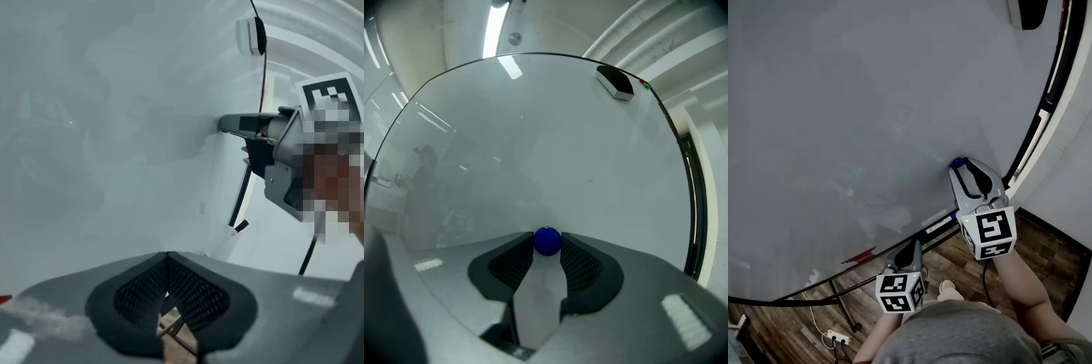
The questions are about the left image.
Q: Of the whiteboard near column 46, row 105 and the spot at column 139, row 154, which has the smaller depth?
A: whiteboard near column 46, row 105
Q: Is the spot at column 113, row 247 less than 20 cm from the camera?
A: yes
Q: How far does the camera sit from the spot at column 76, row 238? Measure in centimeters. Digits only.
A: 9.2
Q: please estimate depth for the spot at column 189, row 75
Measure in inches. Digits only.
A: 5.6
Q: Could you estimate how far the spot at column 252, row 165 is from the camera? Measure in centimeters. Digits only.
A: 24.0
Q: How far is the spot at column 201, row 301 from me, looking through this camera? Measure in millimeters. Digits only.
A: 70
